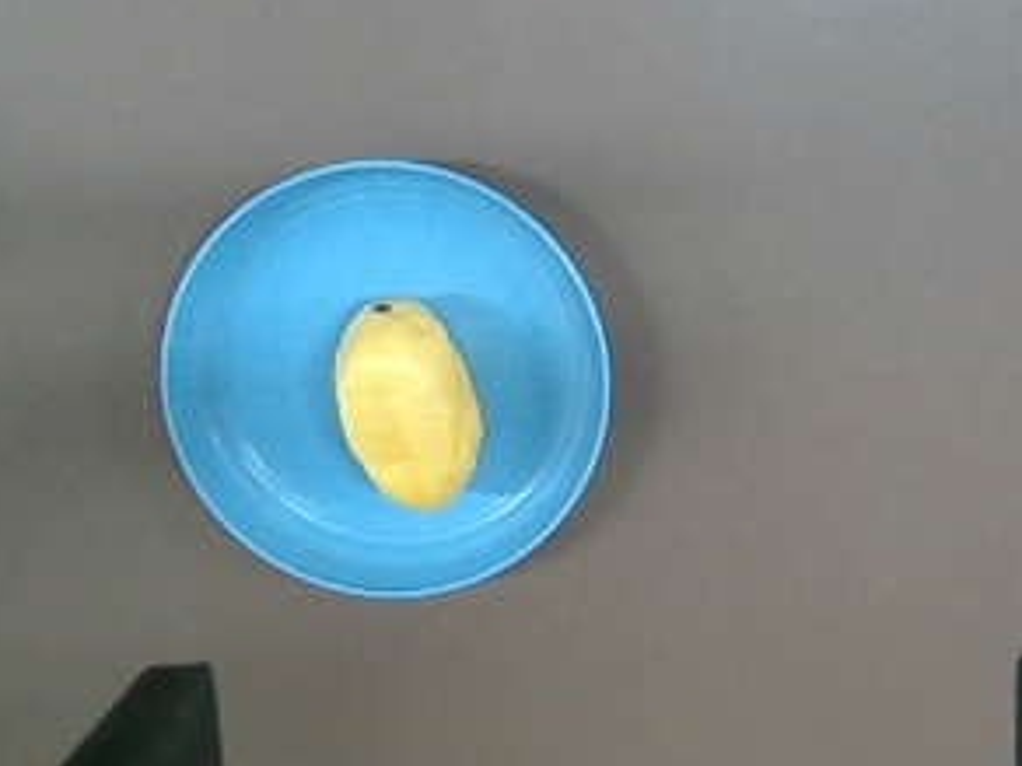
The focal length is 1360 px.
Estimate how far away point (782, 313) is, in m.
0.610
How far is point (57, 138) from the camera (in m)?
0.599
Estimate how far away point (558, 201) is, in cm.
60.3
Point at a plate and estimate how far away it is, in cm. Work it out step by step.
Pixel: (243, 396)
Endpoints: (228, 221), (545, 537)
Size in the image = sqrt((545 - 228)^2 + (537 - 221)^2) = 448 px
Physical size: about 19.7 cm
Distance from the camera = focal length * physical size / size in the image = 1360 * 19.7 / 448 = 59.8 cm
